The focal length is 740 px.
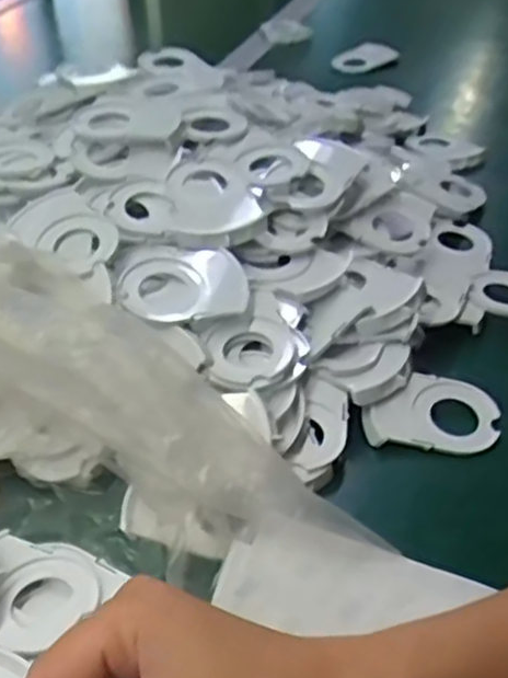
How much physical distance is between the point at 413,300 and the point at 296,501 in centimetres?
17.4

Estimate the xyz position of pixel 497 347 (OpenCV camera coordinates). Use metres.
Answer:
(0.163, 0.008, 0.514)

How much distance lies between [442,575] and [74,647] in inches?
7.64

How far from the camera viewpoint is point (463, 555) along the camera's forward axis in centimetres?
39.2

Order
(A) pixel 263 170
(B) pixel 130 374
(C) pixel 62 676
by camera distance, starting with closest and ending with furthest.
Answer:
(C) pixel 62 676 → (B) pixel 130 374 → (A) pixel 263 170

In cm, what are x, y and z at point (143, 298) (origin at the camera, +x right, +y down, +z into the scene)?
(-6.6, -2.3, 44.7)

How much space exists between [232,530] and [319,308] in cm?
16.4

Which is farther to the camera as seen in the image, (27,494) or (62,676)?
(27,494)

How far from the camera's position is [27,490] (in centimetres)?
40.6

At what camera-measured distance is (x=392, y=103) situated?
824 mm

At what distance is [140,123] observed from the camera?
1.764ft

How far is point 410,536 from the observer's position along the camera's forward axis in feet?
1.286

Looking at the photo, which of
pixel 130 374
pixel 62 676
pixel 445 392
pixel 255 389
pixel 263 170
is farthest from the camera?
pixel 263 170

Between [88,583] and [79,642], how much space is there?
0.105m

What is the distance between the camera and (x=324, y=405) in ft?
1.462

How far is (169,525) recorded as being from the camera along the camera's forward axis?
0.374 metres

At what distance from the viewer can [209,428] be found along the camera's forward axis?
0.369 meters

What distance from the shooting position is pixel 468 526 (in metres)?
0.403

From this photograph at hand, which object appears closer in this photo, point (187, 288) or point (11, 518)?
point (11, 518)

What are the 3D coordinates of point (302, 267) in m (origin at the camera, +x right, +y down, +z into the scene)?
(0.031, -0.045, 0.494)

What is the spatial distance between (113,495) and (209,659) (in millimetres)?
188

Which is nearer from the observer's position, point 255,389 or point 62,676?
point 62,676

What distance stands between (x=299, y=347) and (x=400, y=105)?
473mm
